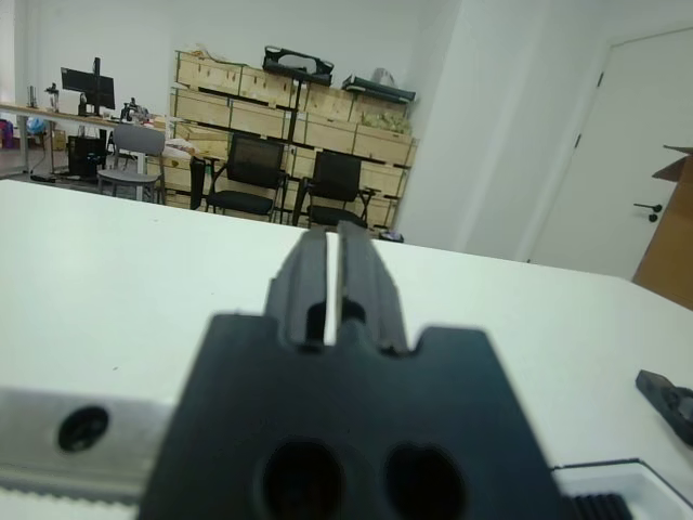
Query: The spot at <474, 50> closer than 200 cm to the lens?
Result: No.
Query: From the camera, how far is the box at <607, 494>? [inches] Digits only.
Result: 7.1
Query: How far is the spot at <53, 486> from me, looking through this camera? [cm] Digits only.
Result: 4.8
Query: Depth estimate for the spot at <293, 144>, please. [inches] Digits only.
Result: 114.4
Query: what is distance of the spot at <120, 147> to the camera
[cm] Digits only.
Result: 224.3
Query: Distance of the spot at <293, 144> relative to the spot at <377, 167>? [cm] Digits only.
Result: 78.5
